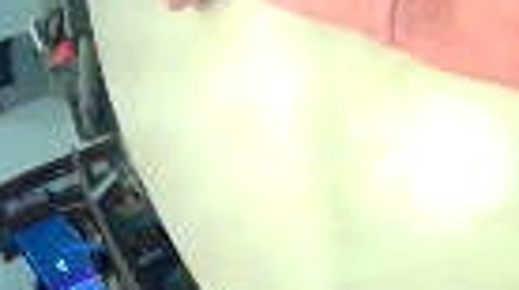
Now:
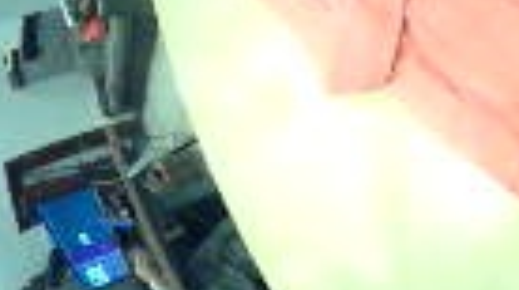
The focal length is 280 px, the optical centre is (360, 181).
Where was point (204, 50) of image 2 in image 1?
[121, 56]
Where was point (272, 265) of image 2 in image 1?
[210, 287]
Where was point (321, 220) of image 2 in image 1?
[231, 235]
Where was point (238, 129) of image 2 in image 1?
[152, 138]
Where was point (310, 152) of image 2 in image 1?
[204, 154]
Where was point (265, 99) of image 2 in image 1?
[163, 99]
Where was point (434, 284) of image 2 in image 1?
out of view
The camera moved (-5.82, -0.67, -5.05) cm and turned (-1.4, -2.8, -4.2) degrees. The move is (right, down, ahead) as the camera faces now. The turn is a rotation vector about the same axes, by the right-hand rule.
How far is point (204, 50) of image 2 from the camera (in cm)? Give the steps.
Match in image 1: (121, 56)
Lens distortion: too large to triangulate
Depth by eye ~ 30.3 cm
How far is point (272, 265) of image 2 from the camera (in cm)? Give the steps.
Match in image 1: (210, 287)
Lens distortion: too large to triangulate
Depth by eye ~ 37.7 cm
